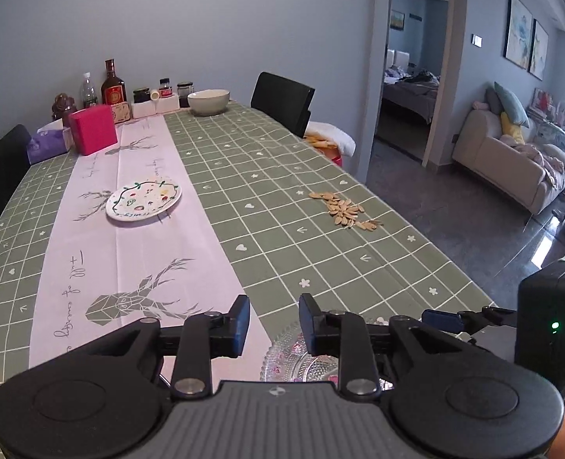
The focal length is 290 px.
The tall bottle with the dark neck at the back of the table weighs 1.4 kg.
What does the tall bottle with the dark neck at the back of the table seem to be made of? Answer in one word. Glass
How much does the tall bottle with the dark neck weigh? 1.4 kg
Please report the distance between the lens and the surface at <122, 292>. Approx. 33.5 cm
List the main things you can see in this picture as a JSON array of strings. ["table", "green checked tablecloth", "pale pink runner", "patterned plate", "pile of small tan pieces", "bowl", "bottles", "jars", "pinkish-red box", "clear textured dish", "black chairs", "sofa", "cushions", "bed", "framed pictures", "black gripper"]
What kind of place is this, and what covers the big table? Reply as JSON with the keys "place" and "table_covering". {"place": "home interior", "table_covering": "green checked cloth with a pale pink runner"}
